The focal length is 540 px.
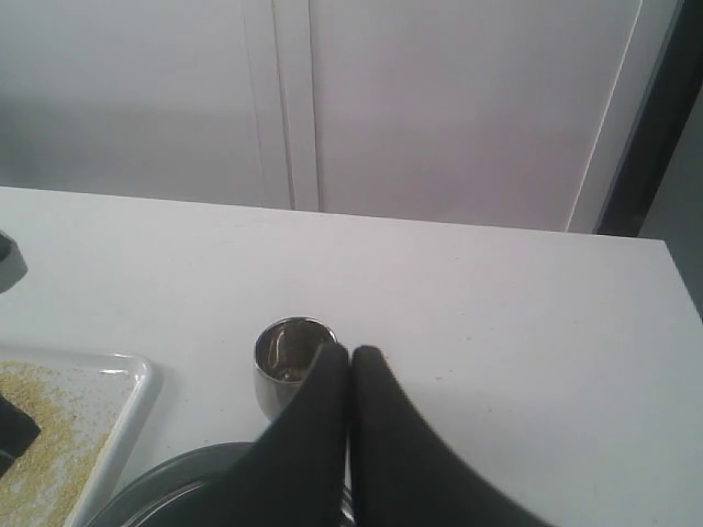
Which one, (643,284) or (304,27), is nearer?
(643,284)

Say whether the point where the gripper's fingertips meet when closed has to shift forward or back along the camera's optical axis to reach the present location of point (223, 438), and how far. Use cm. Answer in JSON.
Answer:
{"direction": "forward", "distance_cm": 35.2}

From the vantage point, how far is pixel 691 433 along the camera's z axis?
469mm

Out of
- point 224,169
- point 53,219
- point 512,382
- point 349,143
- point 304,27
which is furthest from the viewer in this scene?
point 224,169

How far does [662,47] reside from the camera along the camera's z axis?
91.9 cm

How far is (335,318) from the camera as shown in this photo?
0.580 metres

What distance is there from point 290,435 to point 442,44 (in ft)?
3.269

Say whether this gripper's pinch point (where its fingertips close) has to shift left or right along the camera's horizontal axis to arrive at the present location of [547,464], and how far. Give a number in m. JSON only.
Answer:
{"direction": "right", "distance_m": 0.162}

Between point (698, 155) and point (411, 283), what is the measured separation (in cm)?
58.5

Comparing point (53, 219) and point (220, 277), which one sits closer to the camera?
point (220, 277)

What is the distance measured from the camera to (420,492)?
0.216ft

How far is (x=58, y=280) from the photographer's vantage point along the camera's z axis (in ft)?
2.086

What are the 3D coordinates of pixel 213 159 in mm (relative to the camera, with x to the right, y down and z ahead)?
(-312, -183, 1238)

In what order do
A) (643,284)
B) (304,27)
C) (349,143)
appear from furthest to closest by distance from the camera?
(349,143), (304,27), (643,284)

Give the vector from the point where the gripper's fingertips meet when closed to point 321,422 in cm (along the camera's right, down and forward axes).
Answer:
(-0.4, -0.4, -3.6)

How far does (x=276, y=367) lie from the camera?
0.479 metres

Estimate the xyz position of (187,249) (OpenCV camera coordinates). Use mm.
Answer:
(-203, 12, 677)

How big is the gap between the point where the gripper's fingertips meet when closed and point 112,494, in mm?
405

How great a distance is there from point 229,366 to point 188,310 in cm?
9.7

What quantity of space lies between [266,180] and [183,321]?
701mm

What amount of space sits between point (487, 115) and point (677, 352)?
0.627 metres

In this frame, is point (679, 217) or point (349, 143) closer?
point (679, 217)

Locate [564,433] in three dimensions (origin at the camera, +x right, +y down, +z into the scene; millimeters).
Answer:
(184, 167, 471)

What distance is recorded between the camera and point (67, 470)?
448 mm

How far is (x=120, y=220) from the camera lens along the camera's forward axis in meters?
0.728

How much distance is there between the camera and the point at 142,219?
72.9 cm

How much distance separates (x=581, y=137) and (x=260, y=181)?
2.252ft
